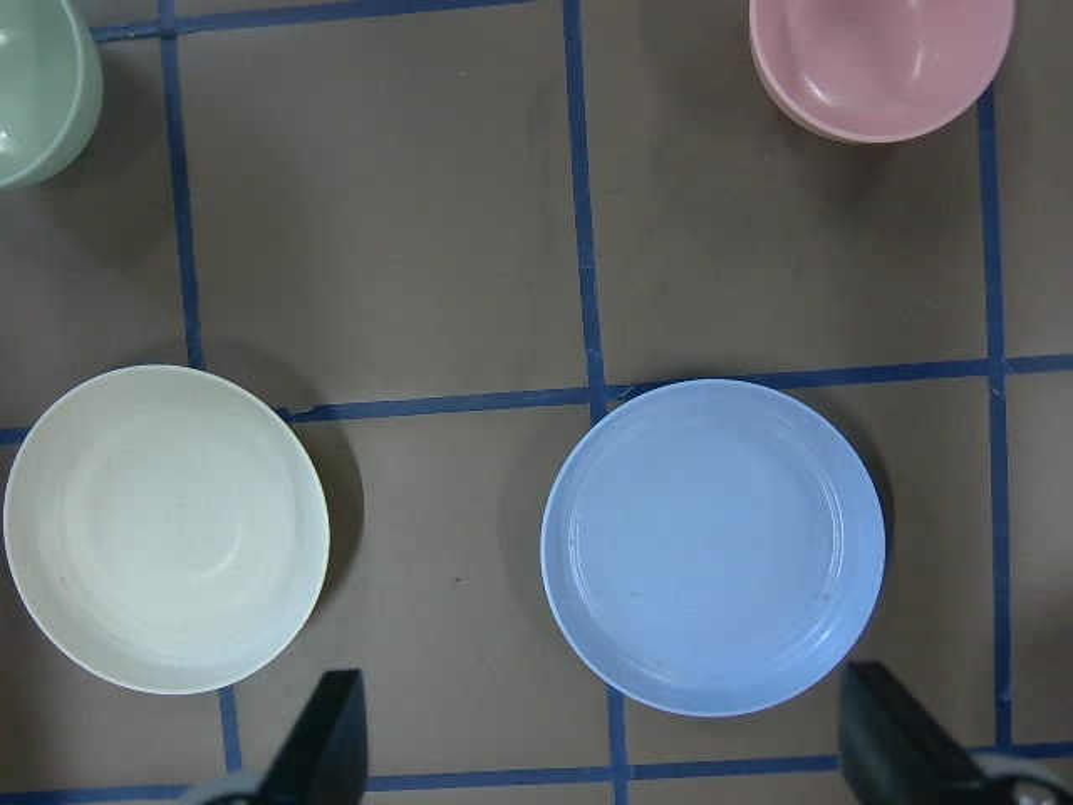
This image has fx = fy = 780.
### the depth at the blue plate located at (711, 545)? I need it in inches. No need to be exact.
Around 19 in.

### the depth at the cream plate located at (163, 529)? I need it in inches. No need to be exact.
Around 19 in.

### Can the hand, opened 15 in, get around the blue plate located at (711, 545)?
Yes.

